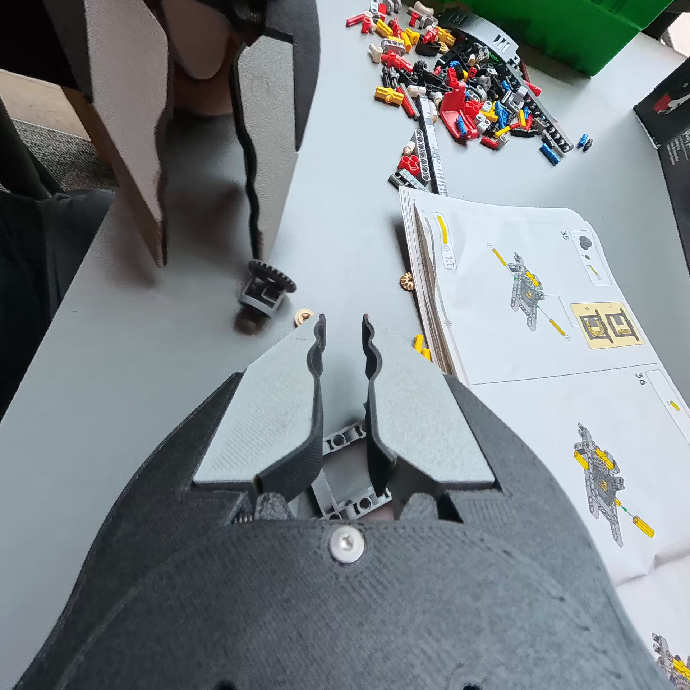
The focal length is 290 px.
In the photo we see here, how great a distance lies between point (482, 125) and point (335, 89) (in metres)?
0.138

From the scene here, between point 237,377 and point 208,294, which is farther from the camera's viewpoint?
point 208,294

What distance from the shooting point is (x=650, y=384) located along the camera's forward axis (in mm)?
221

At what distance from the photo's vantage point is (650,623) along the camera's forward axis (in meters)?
0.164

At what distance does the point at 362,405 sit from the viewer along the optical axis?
0.546 feet

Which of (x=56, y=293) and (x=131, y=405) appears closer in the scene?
(x=131, y=405)

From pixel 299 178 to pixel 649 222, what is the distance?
14.26 inches

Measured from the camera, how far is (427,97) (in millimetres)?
260

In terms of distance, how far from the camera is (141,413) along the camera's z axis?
13.8 centimetres

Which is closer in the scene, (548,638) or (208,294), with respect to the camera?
(548,638)

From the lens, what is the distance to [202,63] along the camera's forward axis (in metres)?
0.147

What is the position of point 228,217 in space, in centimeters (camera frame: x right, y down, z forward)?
(-7.3, -8.0, 18.3)

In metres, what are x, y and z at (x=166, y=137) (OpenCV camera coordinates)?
(-0.117, -0.136, 0.190)

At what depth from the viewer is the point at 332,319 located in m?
0.179

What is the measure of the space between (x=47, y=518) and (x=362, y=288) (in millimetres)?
186

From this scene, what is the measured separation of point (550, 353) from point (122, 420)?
0.264 meters

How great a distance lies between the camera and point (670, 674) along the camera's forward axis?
157 millimetres

